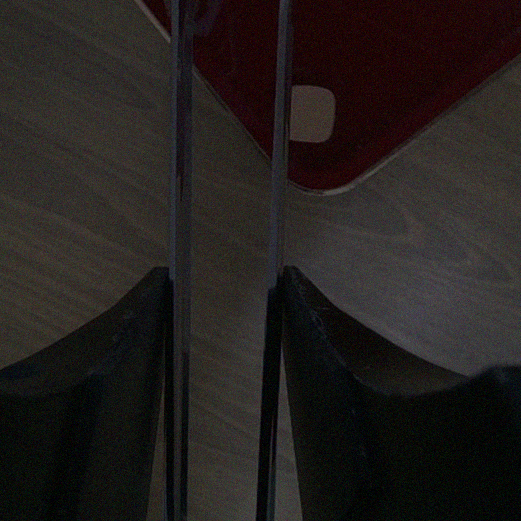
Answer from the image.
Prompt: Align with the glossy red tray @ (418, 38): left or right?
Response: Right

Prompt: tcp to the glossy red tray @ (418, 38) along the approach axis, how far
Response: 14 cm

